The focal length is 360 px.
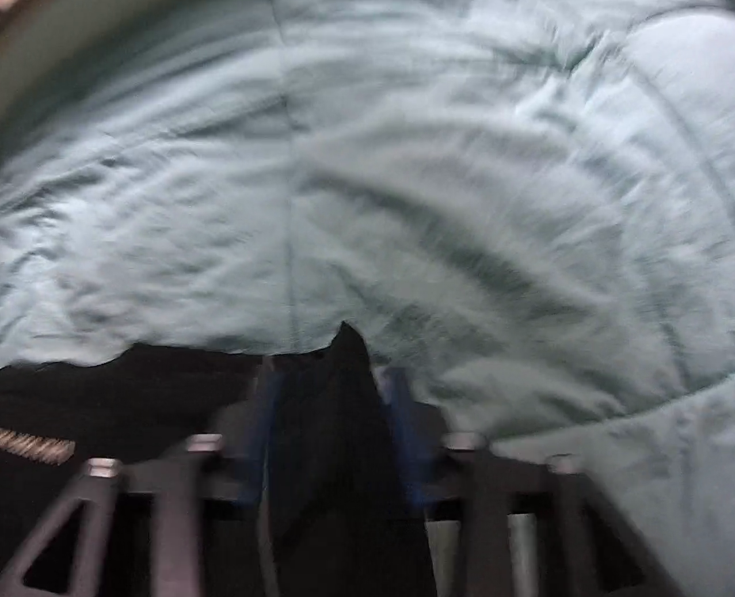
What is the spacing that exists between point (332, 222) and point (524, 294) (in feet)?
0.478

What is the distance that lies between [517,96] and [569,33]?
10.6 cm

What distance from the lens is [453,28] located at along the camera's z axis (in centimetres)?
30.0

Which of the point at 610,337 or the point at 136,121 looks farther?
the point at 136,121

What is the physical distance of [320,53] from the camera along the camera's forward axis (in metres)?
0.322

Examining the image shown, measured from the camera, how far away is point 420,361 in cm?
21.5

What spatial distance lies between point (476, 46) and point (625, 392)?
0.346m

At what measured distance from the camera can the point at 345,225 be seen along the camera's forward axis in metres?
0.255

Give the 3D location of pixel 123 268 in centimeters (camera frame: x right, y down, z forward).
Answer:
(-22.5, -2.7, 27.2)

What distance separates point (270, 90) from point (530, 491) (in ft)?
1.280

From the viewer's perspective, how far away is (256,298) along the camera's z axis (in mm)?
245

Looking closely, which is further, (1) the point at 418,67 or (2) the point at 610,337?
(1) the point at 418,67

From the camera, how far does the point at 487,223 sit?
235mm

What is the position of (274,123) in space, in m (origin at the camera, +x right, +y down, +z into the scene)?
(-0.088, -0.170, 0.307)

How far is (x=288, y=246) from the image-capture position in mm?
257

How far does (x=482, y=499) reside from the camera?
6.7 centimetres

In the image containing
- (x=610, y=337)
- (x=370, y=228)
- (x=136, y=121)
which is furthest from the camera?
(x=136, y=121)
